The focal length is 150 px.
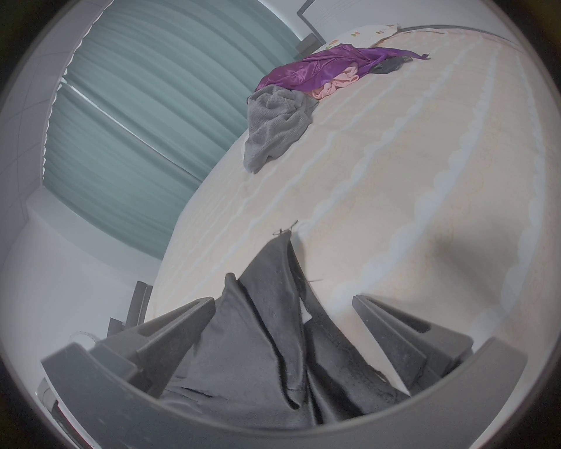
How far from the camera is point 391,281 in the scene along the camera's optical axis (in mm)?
79

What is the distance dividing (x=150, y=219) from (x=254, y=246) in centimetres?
215.4

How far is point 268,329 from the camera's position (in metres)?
0.11

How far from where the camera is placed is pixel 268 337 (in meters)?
0.11

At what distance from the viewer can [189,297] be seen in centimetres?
27.2

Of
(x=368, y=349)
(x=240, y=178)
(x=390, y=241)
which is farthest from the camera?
(x=240, y=178)

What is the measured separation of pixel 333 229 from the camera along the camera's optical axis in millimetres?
128

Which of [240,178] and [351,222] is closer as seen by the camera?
[351,222]

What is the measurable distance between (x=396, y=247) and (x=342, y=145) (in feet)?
0.47

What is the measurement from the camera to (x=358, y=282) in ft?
0.31

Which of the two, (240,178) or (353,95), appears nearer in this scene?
(353,95)

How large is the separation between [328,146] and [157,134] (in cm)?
167.3

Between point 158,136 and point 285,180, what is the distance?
5.345 feet

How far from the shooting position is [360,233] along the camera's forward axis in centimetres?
10.9

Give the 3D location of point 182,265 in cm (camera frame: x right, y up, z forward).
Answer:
(-30.8, -13.0, 41.5)

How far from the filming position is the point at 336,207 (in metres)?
0.14

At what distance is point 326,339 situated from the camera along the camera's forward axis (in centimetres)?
8.5

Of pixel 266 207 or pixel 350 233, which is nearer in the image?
pixel 350 233

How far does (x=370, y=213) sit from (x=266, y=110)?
273 mm

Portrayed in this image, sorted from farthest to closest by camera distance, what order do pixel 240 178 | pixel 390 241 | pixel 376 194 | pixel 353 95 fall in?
pixel 240 178 > pixel 353 95 > pixel 376 194 > pixel 390 241

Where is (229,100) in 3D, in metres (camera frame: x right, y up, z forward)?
(-0.448, 1.098, 1.069)

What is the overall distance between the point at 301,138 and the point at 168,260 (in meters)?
0.84

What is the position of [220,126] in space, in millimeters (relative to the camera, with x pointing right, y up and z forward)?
(-557, 907, 1195)
